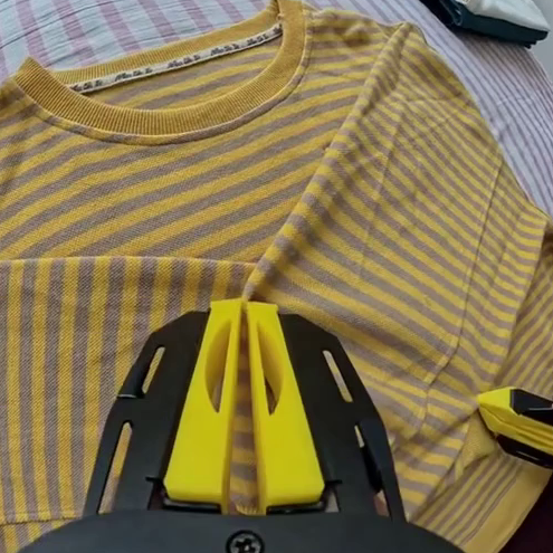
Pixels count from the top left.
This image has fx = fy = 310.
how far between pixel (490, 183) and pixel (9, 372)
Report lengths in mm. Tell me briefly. Between pixel (490, 183) and pixel (9, 372), the distance is 457 mm.
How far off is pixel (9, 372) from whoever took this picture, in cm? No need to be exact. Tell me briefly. The estimated depth of pixel (9, 372) from the camera is 14 cm.
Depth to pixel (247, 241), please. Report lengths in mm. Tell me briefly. The camera sees pixel (247, 241) at a depth of 200 mm.
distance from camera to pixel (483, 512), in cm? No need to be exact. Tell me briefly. The depth of pixel (483, 512) is 24 cm.
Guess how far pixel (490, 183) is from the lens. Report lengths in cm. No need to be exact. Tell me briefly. Seen from the camera, pixel (490, 183) lies at a depth of 30 cm.
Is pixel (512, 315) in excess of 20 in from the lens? Nope
